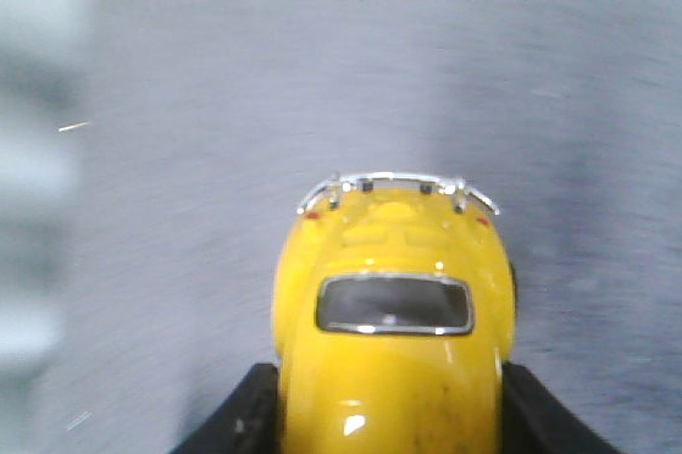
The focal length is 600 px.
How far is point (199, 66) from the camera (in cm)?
37.4
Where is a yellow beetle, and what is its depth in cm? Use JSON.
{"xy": [393, 302], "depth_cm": 9.6}
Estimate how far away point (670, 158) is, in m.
0.247
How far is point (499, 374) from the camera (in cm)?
10.1
